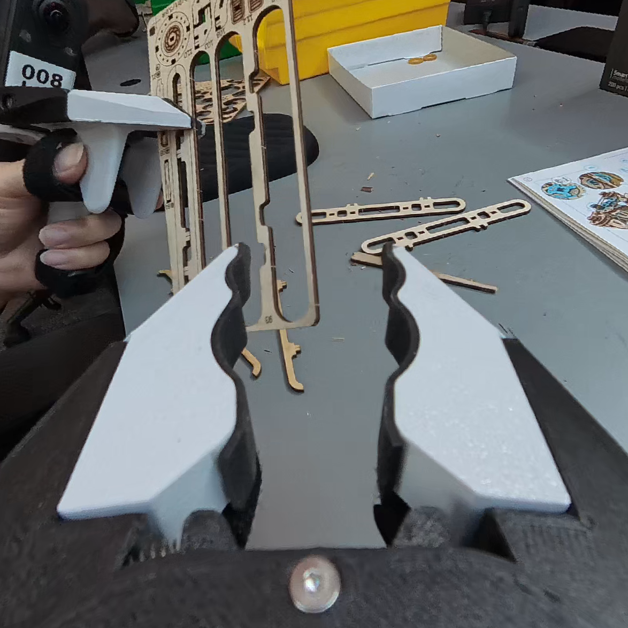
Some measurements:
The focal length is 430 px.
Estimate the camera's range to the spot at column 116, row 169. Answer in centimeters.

Measured from the camera, the spot at column 116, row 169 is 21.7 centimeters away.

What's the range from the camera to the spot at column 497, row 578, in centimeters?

From where the picture was taken, the spot at column 497, row 578 is about 5.3 centimeters away.

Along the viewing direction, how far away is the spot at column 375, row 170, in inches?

The z-distance from the camera to the spot at column 375, row 170 is 14.9 inches.

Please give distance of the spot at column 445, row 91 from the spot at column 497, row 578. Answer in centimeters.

The estimated distance from the spot at column 497, row 578 to the spot at column 445, row 91 is 50.1 centimeters.

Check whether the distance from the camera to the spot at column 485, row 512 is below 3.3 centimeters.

Nope.

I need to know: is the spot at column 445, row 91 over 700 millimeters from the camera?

Nope.

